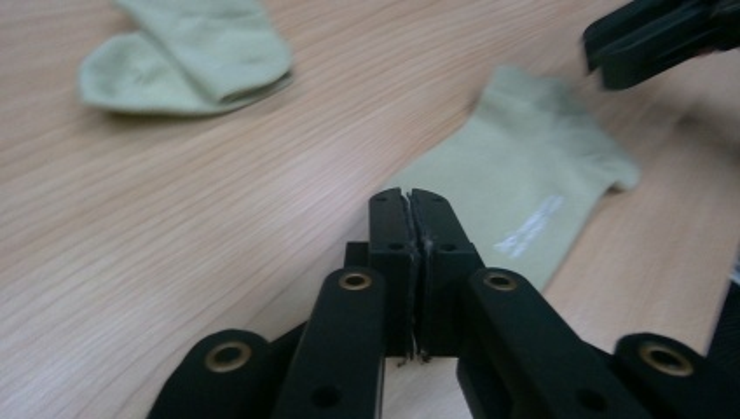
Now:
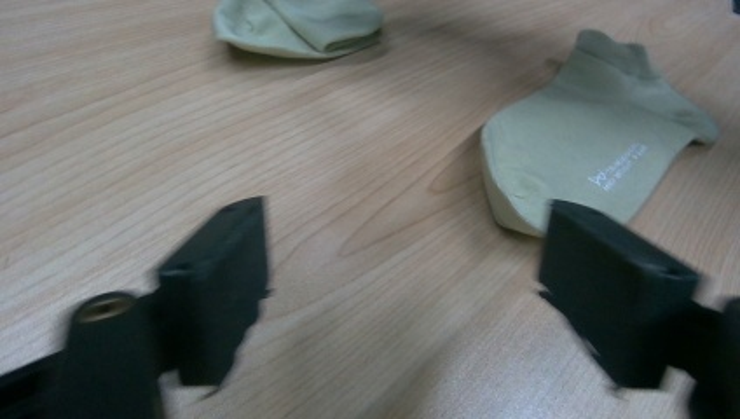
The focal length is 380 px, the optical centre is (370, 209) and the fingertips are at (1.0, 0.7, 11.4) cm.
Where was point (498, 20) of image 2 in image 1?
[429, 50]
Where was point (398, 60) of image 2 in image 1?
[310, 107]
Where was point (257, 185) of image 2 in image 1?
[120, 286]
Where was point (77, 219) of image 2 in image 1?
out of view
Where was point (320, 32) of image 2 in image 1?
[216, 81]
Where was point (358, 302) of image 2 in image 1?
out of view
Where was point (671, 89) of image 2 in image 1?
[595, 127]
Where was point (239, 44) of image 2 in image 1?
[109, 107]
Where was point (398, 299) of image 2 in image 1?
out of view
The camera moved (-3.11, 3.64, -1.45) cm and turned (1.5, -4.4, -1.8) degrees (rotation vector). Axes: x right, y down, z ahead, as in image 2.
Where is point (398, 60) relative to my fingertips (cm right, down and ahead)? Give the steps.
In image 1: (310, 107)
Lens distortion: small
Without the rotation = (310, 107) rotated by (-1.5, 4.4, 1.8) degrees = (343, 117)
Disparity in y = 117 − 60 = 57 px
Pixels from centre = 117 − 209 = -92 px
Depth = (focal length × move down − pixels from centre × move ahead) ÷ disparity = (380 × 3.64 − (-92) × (-1.45)) ÷ 57 = (1383.2 − 133.4) ÷ 57 = 1249.8 ÷ 57 = 21.9 cm
Right of the camera = (x − centre x) × depth ÷ focal length = (398 − 370) × 21.9 ÷ 380 = 1.6 cm
Down from the camera = (y − centre y) × depth ÷ focal length = (60 − 209) × 21.9 ÷ 380 = -8.6 cm
Offset = (right, down, depth) − fingertips = (1.6, -8.6, 21.9) − (1.0, 0.7, 11.4) = (0.6, -9.3, 10.5) cm
If I closed now, would that point be between the fingertips? no
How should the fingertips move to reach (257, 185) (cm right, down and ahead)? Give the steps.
In image 1: (120, 286)
Lens distortion: small
Without the rotation = (120, 286) rotated by (-1.5, 4.4, 1.8) degrees = (156, 285)
Disparity in x = 156 − 257 = -101 px
Pixels from centre = 156 − 370 = -214 px
Depth = (focal length × move right − pixels from centre × move ahead) ÷ disparity = (380 × (-3.11) − (-214) × (-1.45)) ÷ (-101) = (-1181.8 − 310.3) ÷ (-101) = -1492.1 ÷ (-101) = 14.8 cm
Right of the camera = (x − centre x) × depth ÷ focal length = (257 − 370) × 14.8 ÷ 380 = -4.4 cm
Down from the camera = (y − centre y) × depth ÷ focal length = (185 − 209) × 14.8 ÷ 380 = -0.9 cm
Offset = (right, down, depth) − fingertips = (-4.4, -0.9, 14.8) − (1.0, 0.7, 11.4) = (-5.4, -1.6, 3.4) cm
If I closed now, would that point be between the fingertips? no
